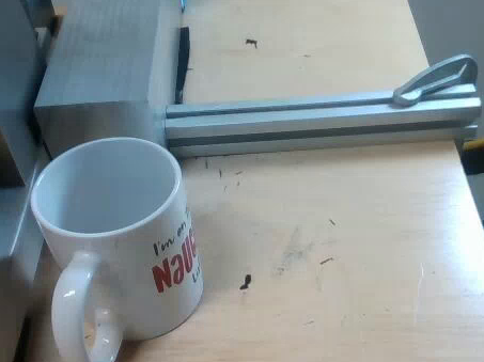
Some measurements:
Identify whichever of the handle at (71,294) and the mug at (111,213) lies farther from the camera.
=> mug
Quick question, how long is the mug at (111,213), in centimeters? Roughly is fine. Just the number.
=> 12
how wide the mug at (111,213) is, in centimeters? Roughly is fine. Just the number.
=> 8
